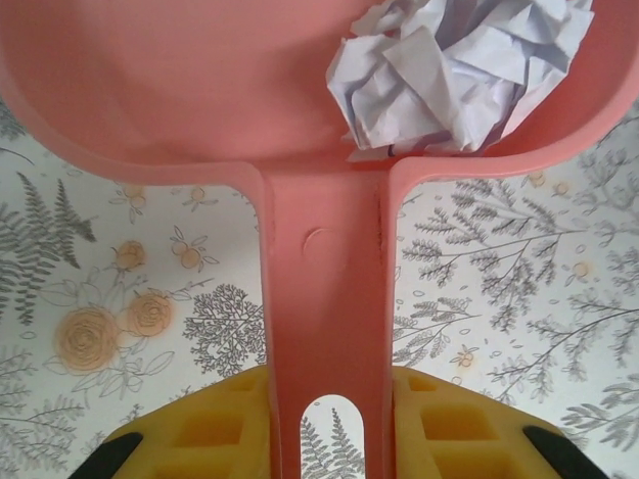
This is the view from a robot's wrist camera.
### The spot at pixel (599,114) or the spot at pixel (166,334), farther from camera?
The spot at pixel (166,334).

### Can you tell how far the spot at pixel (275,412) is from the camera?
74 mm.

### Can you tell if the spot at pixel (226,73) is closer to the camera than the spot at pixel (162,193)?
Yes.

### The spot at pixel (511,264) is less than 400 mm from camera, true?
Yes.

### distance the spot at pixel (599,114) and the spot at pixel (162,193)
244 mm.

